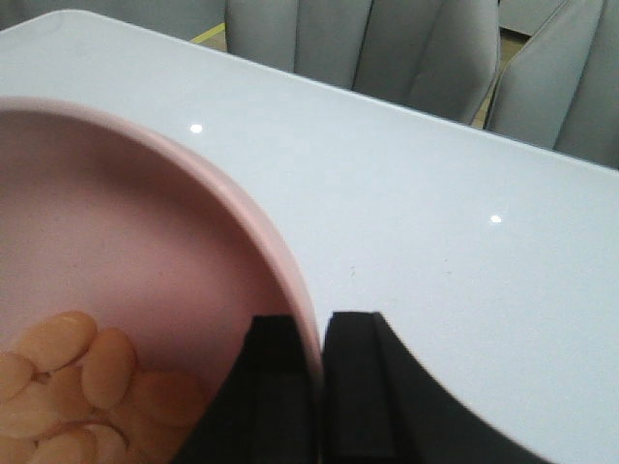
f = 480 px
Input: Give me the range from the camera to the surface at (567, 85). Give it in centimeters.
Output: The camera is 77.4 centimeters from the surface at (567, 85).
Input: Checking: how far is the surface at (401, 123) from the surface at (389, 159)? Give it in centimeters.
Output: It's about 8.3 centimeters.
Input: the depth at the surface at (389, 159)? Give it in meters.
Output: I'd estimate 0.557 meters.
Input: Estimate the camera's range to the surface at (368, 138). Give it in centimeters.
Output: It's about 58.4 centimeters away.
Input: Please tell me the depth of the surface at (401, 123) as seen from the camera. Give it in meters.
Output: I'd say 0.615 meters.
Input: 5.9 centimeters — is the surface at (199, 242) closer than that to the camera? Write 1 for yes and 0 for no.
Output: 0
